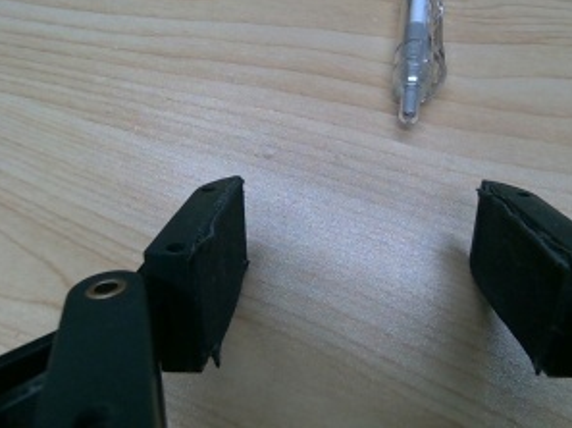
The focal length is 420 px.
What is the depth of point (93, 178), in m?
0.119
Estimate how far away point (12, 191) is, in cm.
11.6
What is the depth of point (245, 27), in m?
0.149
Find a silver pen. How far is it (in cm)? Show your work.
Location: (420, 70)
Edge pixels: (399, 45), (442, 45)
Apparent span = 442 - 399 = 43 px
True span ≈ 1.4 cm
Distance from the camera = focal length · true span / apparent span = 420 · 1.4 / 43 = 13.7 cm
